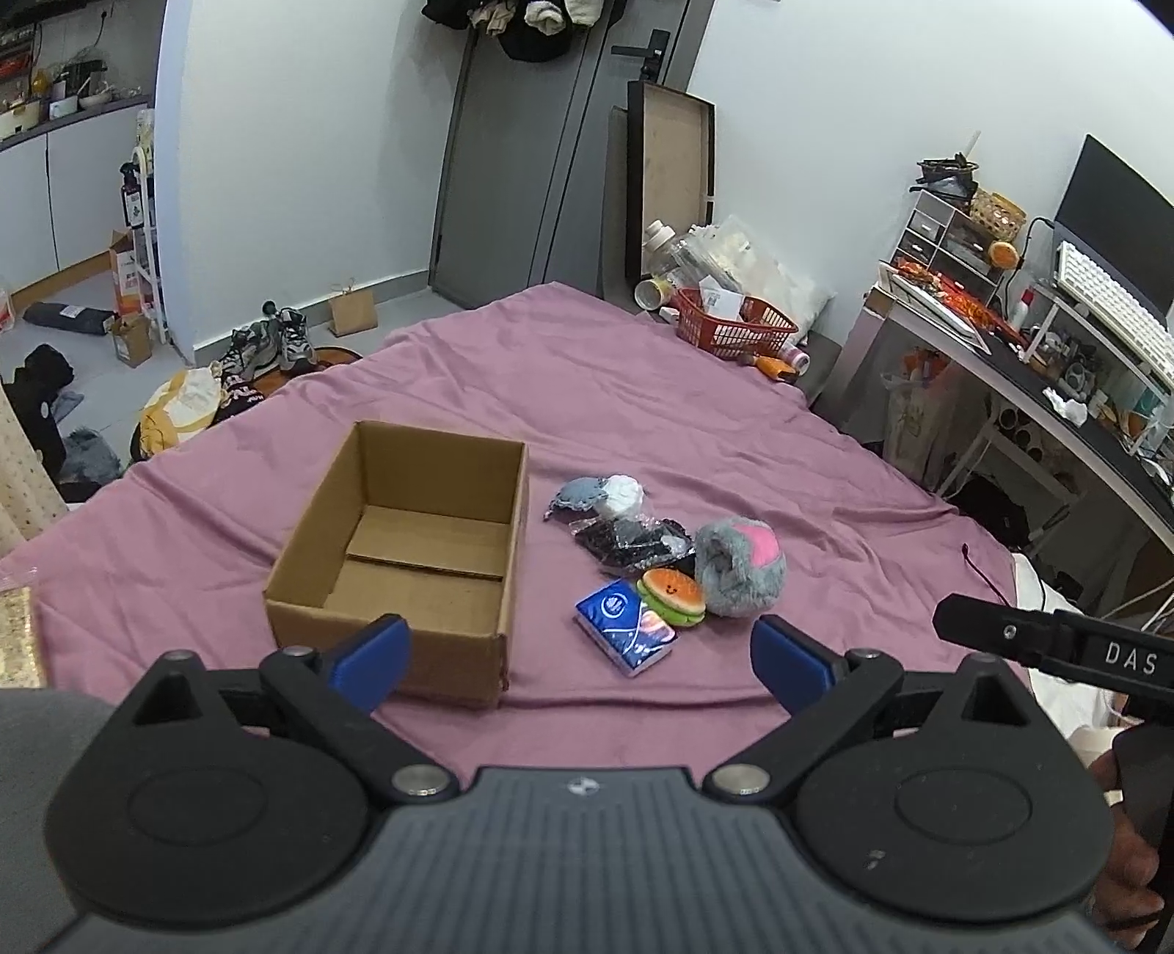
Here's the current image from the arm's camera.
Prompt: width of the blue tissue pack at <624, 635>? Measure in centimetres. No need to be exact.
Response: 5 centimetres.

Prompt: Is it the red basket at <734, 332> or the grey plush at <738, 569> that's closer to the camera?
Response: The grey plush.

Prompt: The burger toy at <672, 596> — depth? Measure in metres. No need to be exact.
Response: 0.42 metres.

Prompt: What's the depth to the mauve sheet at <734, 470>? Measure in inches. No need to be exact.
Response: 24 inches.

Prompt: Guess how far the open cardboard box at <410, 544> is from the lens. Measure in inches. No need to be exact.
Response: 18 inches.

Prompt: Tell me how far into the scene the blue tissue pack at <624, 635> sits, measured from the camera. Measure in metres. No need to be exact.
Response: 0.40 metres.

